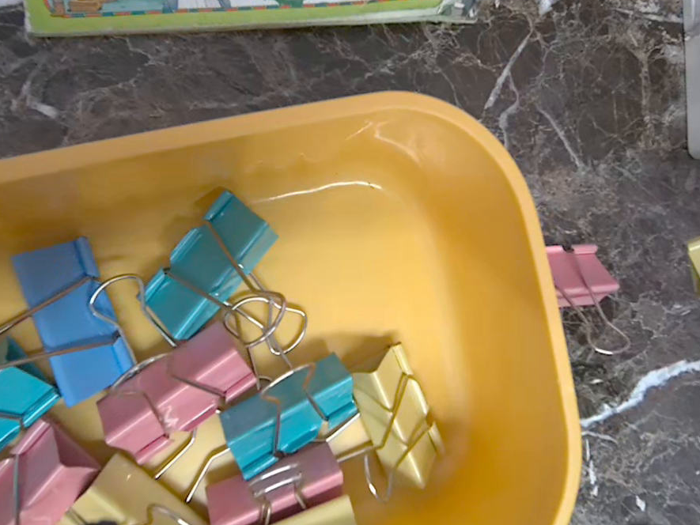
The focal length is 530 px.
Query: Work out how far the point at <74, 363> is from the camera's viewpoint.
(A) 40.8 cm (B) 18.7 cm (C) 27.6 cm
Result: (B) 18.7 cm
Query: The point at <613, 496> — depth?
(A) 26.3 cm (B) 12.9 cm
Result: (A) 26.3 cm
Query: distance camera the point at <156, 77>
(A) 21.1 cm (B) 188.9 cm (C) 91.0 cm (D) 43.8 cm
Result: (A) 21.1 cm
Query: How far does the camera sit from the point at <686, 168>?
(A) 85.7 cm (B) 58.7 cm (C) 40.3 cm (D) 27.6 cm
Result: (D) 27.6 cm
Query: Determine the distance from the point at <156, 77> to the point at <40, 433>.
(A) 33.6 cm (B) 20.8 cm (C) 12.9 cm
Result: (C) 12.9 cm
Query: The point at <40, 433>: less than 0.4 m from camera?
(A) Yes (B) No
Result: (A) Yes
